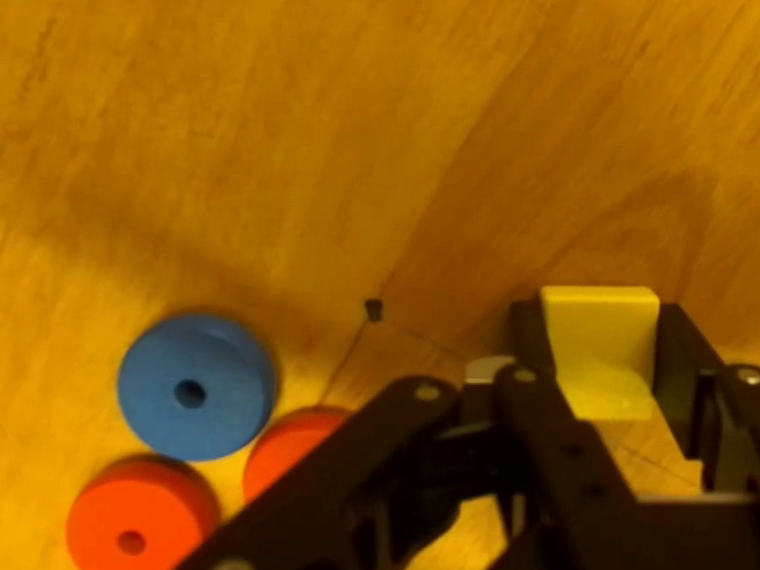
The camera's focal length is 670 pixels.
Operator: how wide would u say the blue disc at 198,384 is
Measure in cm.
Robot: around 3.8 centimetres
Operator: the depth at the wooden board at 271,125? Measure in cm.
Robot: around 16.0 centimetres
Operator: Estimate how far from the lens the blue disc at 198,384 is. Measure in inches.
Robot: around 6.8 inches
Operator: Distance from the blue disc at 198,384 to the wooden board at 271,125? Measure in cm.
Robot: around 6.9 centimetres
